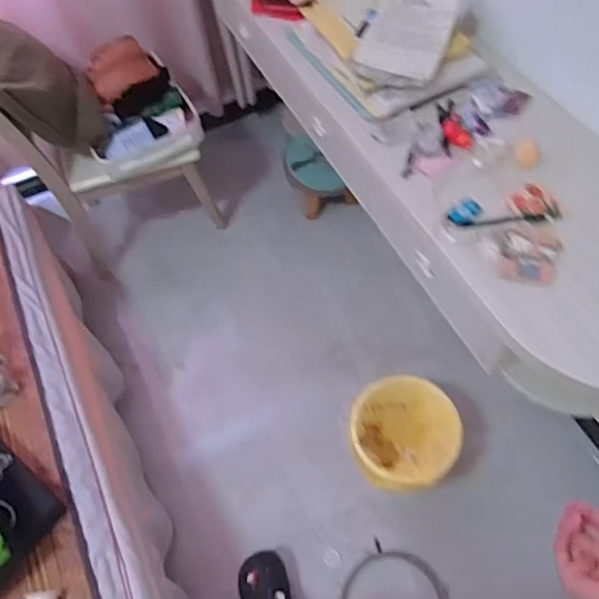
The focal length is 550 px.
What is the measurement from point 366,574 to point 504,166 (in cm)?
99.4

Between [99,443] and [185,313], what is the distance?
641mm

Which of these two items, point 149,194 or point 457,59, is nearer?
point 457,59

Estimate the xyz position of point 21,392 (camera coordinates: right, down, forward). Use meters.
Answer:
(-0.589, 0.196, 1.195)

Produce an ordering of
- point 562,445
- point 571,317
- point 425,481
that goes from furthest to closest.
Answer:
point 562,445 → point 425,481 → point 571,317

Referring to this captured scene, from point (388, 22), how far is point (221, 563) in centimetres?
138.8

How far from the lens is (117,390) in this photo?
1.595 metres

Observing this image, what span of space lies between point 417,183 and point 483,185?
117 millimetres

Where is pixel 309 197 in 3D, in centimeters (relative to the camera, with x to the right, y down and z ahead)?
(3.9, -34.9, 186.5)

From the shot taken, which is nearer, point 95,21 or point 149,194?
point 95,21

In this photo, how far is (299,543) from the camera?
4.661ft

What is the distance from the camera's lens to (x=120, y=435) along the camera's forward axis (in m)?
1.366

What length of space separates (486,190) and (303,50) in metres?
0.536

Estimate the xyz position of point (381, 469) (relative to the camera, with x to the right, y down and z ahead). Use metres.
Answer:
(0.188, 0.385, 1.248)

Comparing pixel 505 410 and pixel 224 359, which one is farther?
pixel 224 359

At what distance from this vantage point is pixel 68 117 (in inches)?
55.21

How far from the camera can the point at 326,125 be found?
47.62 inches

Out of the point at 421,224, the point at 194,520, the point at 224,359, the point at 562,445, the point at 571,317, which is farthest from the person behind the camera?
the point at 224,359

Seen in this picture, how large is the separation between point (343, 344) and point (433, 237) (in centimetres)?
82.5

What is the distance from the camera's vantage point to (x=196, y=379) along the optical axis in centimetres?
177.3

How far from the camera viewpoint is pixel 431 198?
3.209 ft

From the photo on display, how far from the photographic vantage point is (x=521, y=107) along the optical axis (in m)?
1.083

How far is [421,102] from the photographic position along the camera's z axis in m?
1.092
